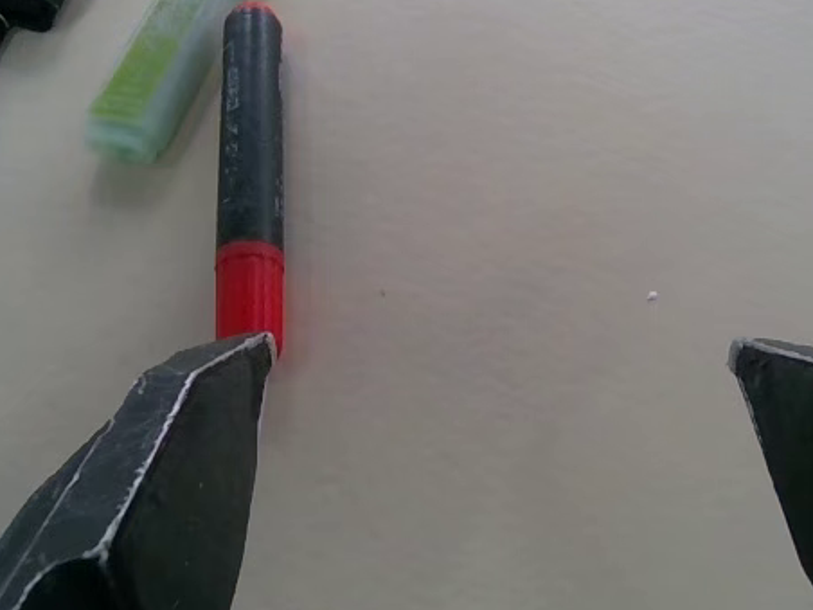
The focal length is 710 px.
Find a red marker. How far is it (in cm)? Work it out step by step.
Location: (249, 238)
Endpoints: (220, 177), (281, 177)
Span in pixels = 281 - 220 = 61 px
Real span ≈ 1.6 cm
Depth = focal length · real span / span in pixels = 710 · 1.6 / 61 = 18.6 cm
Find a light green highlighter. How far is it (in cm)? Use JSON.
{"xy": [144, 99], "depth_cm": 20.2}
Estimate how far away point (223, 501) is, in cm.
7.7
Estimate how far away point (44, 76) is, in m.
0.22
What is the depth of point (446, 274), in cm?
17.8
